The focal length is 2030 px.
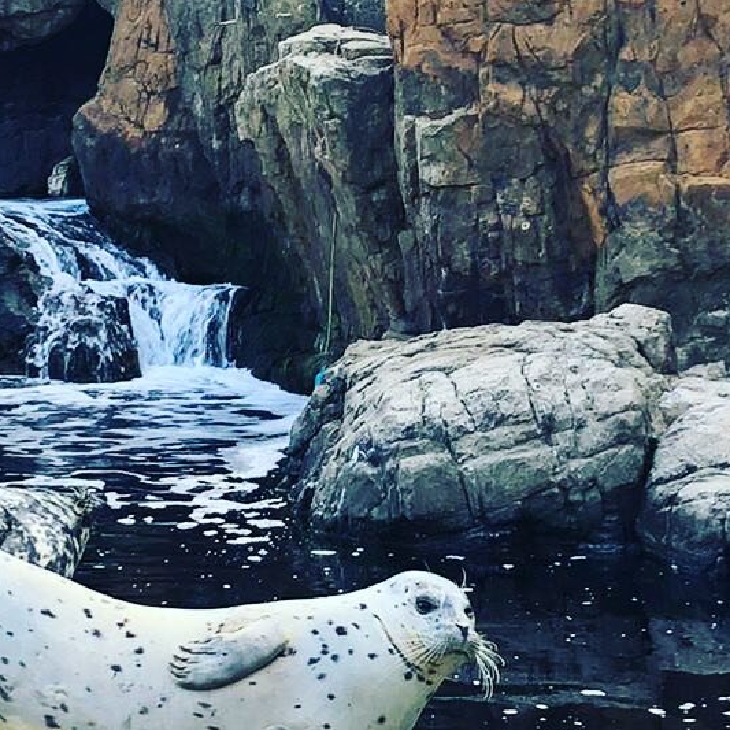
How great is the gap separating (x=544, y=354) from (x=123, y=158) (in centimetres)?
920

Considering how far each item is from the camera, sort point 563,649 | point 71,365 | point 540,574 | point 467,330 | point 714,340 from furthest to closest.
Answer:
point 71,365 → point 714,340 → point 467,330 → point 540,574 → point 563,649

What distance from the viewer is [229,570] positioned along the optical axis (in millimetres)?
9971

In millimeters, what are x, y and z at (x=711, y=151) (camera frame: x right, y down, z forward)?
(2465, -1520, 14455)

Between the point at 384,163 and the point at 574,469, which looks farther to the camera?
the point at 384,163

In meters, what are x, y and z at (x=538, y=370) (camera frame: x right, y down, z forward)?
(0.95, 0.03, 11.15)

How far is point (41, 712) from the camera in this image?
4.51 metres

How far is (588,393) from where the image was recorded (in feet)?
36.1

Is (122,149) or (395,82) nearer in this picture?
(395,82)

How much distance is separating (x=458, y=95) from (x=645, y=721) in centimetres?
825

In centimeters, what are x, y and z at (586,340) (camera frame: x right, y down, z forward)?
(126, -14, 1150)

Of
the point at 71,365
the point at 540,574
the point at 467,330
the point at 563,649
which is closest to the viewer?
the point at 563,649

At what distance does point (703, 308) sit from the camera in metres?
14.6

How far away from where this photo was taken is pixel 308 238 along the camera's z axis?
1687 cm

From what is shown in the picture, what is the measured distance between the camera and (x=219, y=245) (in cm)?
1910

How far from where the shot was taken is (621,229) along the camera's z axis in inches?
581

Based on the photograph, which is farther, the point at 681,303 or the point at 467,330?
the point at 681,303

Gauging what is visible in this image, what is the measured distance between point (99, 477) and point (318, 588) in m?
3.23

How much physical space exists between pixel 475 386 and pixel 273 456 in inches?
106

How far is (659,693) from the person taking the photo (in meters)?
7.94

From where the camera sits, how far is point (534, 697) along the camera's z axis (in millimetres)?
7851

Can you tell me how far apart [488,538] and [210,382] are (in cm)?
702

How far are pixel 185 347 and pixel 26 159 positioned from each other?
6364 mm
